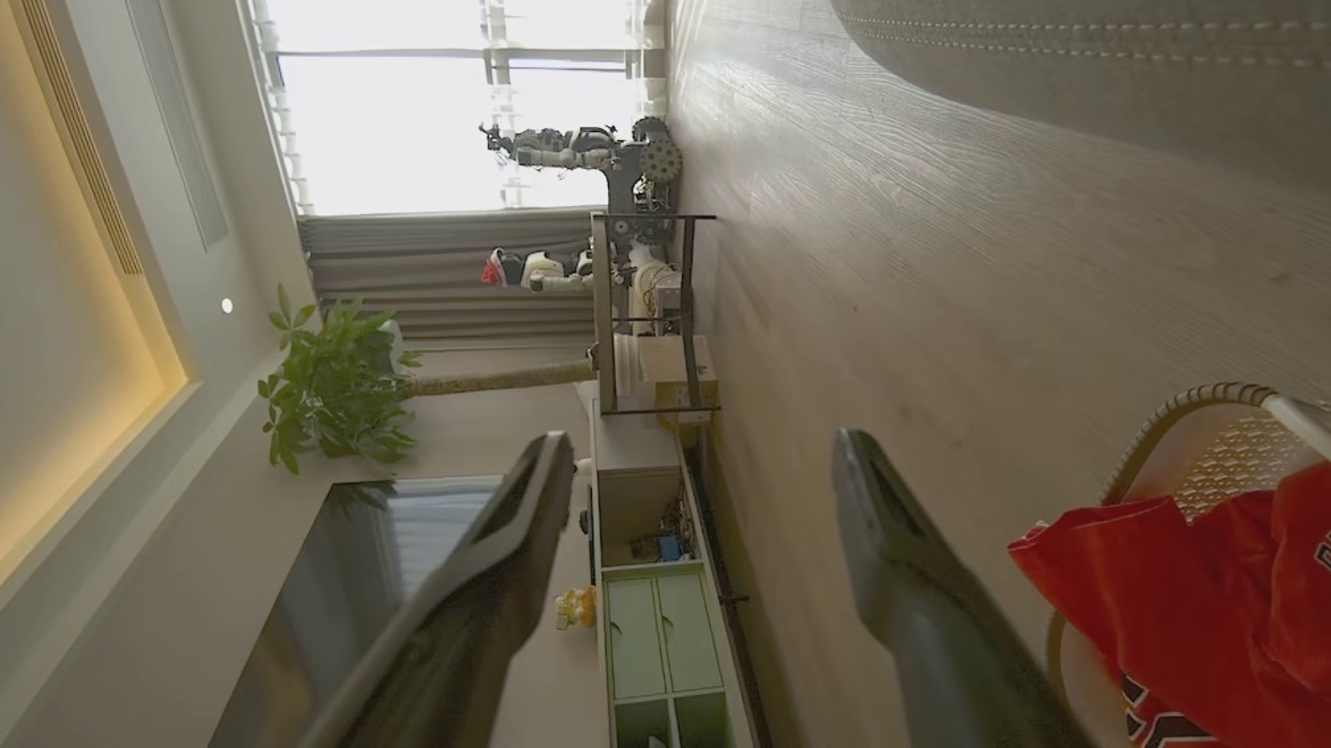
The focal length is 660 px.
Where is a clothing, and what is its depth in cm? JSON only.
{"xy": [1307, 625], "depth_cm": 32.8}
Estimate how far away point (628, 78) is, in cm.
367.9
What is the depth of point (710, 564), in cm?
203.7
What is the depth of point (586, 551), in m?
2.533
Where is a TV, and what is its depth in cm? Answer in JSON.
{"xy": [353, 586], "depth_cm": 261.9}
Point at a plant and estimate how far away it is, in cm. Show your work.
Location: (333, 387)
Opposite edges: (335, 456), (340, 301)
Size in pixels = √((340 - 335)² + (456 - 301)²) = 155 px
Real size ≈ 85.8 cm
Depth = focal length × real size / size in pixels = 660 × 85.8 / 155 = 365.3 cm
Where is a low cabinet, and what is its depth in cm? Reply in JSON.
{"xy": [658, 649], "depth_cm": 178.0}
